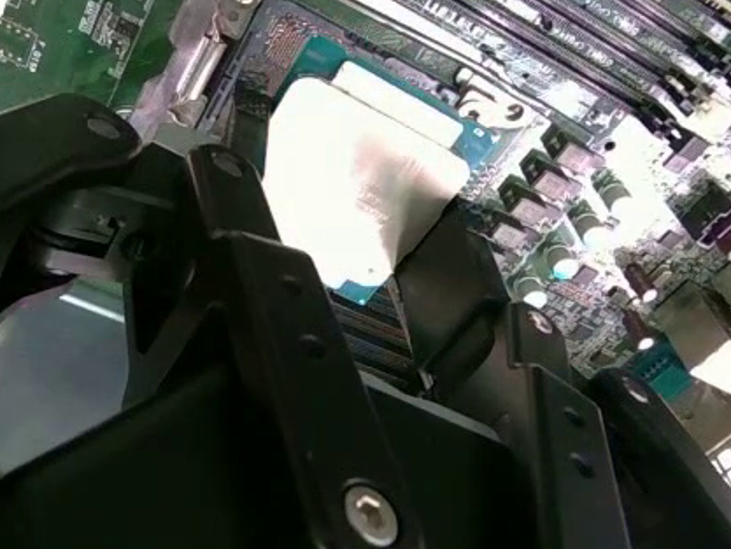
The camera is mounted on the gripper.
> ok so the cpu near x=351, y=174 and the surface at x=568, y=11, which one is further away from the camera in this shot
The surface at x=568, y=11
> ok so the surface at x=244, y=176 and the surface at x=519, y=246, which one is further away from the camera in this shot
The surface at x=519, y=246
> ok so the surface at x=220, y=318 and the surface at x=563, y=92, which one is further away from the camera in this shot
The surface at x=563, y=92
